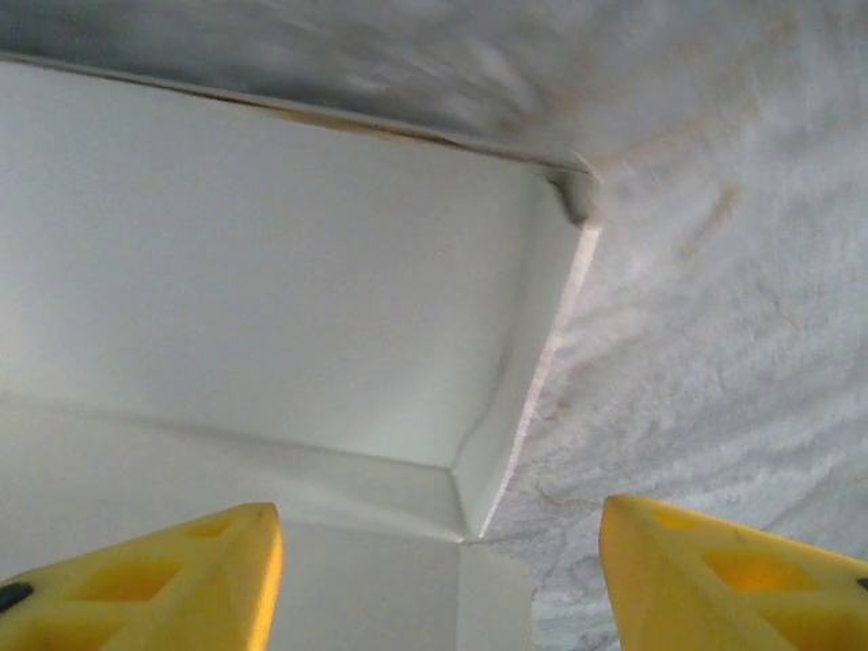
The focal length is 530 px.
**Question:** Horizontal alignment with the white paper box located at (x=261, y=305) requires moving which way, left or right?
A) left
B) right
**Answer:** A

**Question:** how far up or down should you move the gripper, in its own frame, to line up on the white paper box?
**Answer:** Up: 0.005 m.

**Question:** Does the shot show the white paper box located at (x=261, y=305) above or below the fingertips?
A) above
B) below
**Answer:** A

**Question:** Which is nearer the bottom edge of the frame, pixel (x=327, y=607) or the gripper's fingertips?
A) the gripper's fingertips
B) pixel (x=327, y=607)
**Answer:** B

